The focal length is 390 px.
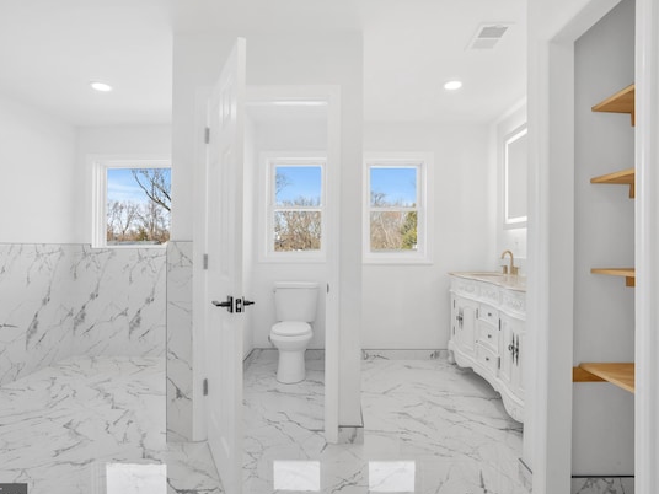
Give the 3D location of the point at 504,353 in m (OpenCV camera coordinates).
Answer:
(1.20, 0.73, 2.61)

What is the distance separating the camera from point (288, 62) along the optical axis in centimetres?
234

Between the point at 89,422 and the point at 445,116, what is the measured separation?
3854 millimetres

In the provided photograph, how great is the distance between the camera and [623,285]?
1698 millimetres

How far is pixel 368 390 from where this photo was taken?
10.4 feet

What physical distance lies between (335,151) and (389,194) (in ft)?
6.47

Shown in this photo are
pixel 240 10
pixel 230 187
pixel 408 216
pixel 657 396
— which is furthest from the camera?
pixel 408 216

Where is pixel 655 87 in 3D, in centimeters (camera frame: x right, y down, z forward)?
(93, -45, 108)

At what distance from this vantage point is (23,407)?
2.78 metres

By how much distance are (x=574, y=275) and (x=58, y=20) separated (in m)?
3.04

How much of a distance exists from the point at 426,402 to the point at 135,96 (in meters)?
3.45

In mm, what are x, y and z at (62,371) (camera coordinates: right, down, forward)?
(-2432, 1138, 3543)

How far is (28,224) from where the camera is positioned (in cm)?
350

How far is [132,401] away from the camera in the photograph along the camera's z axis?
9.53 feet

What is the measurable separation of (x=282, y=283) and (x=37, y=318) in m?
2.22

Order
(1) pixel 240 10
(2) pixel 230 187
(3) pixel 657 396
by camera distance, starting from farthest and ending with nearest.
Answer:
(1) pixel 240 10
(2) pixel 230 187
(3) pixel 657 396

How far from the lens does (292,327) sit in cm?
329

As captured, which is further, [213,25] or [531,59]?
[213,25]

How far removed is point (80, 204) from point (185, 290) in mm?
2523

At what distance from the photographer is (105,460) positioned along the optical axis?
210 cm

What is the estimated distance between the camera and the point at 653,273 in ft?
3.56

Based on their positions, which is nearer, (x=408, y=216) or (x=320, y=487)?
(x=320, y=487)
